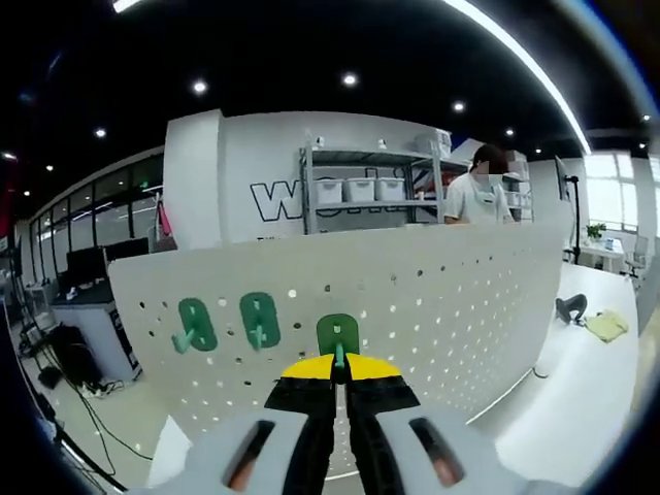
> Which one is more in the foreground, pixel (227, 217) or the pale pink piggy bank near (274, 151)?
pale pink piggy bank not visible
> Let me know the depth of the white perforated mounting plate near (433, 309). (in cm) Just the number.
18.1
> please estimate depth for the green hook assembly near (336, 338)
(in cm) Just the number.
12.4
